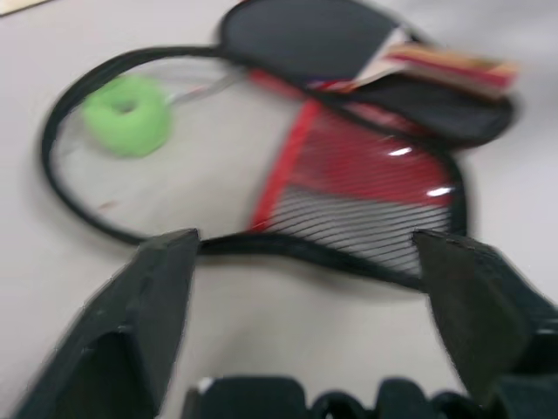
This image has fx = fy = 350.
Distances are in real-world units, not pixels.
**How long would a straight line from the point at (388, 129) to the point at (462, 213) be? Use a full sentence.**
The 3D distance between the point at (388, 129) and the point at (462, 213) comes to 0.074 m.

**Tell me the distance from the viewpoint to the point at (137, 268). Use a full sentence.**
The point at (137, 268) sits 0.071 m from the camera.

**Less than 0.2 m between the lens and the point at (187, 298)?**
Yes.

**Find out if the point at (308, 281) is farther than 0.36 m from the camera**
No.

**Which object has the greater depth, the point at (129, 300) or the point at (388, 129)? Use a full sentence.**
In terms of distance to the camera, between the point at (129, 300) and the point at (388, 129) the larger belongs to the point at (388, 129).

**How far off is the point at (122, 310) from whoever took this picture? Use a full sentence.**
Measured from the camera, the point at (122, 310) is 0.061 m away.

